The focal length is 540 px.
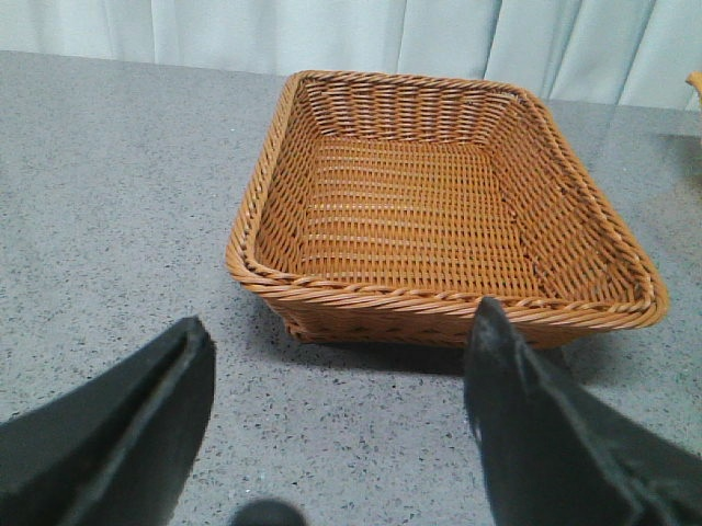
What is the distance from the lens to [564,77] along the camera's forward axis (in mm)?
714

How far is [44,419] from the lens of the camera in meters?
0.07

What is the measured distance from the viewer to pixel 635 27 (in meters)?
0.69

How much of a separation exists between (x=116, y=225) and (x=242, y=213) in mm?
144

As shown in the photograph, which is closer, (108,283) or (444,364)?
(444,364)

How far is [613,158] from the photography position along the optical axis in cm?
58.9

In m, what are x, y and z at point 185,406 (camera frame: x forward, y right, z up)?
(0.095, -0.029, -0.029)

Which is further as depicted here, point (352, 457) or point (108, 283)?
point (108, 283)

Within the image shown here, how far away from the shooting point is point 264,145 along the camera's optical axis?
0.40 m

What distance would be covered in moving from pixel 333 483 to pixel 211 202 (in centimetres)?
26.4

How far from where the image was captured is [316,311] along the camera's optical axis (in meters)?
0.28

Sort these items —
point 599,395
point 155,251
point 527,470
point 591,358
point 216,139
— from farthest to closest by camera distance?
point 216,139
point 155,251
point 591,358
point 599,395
point 527,470

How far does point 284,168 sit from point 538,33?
0.44 metres

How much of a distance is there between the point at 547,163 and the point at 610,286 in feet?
0.47

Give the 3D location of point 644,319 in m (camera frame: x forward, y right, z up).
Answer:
(0.276, 0.149, -0.041)

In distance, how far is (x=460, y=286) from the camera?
371 mm

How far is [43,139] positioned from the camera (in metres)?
0.51

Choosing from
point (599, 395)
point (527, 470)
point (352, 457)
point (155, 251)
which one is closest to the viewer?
point (527, 470)

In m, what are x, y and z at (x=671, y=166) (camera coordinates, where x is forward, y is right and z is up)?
(0.583, 0.344, 0.078)

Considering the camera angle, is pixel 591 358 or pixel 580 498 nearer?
pixel 580 498

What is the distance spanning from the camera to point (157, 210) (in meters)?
0.43

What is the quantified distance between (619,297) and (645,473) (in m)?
0.27
